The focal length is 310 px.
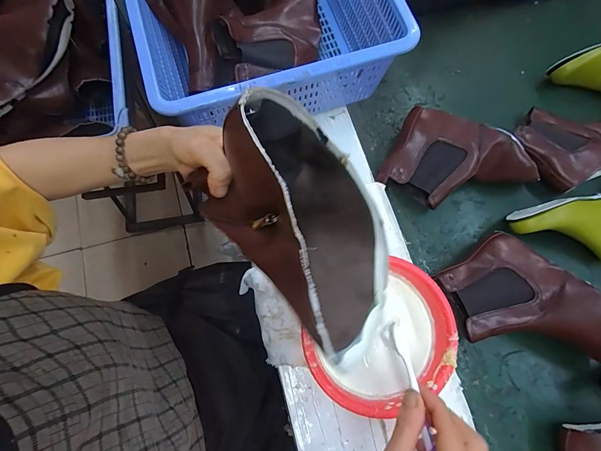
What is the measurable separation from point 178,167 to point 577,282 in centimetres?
55.0

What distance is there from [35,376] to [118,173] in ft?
0.731

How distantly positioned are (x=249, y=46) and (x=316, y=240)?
0.351 metres

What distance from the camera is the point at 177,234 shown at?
1.266 m

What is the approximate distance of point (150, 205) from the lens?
55.46 inches

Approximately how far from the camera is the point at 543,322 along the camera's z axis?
0.428 meters

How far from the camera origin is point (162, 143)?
33.5cm

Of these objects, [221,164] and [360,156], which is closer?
[221,164]

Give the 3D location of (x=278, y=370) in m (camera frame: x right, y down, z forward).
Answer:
(-0.031, 0.207, 0.444)

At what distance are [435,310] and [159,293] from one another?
42.9 cm

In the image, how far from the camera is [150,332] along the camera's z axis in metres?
0.345

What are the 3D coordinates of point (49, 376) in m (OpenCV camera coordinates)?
(-0.154, 0.093, 0.193)

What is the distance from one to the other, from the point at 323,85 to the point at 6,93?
1.672 ft

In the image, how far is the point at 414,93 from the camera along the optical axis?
63.0 centimetres

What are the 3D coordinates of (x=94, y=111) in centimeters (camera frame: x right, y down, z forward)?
(-43.4, -24.1, 66.4)

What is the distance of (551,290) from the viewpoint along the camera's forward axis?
16.89 inches

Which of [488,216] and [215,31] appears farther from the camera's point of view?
[488,216]

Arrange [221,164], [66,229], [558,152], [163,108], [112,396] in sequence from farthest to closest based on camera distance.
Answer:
[66,229], [558,152], [163,108], [221,164], [112,396]

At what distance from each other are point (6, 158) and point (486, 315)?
64.2 cm

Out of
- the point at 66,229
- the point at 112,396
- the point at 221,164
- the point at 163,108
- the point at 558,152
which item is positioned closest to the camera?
the point at 112,396

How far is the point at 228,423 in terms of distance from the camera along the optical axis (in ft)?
1.456

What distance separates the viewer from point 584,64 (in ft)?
1.949

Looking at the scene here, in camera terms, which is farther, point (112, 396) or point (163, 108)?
point (163, 108)
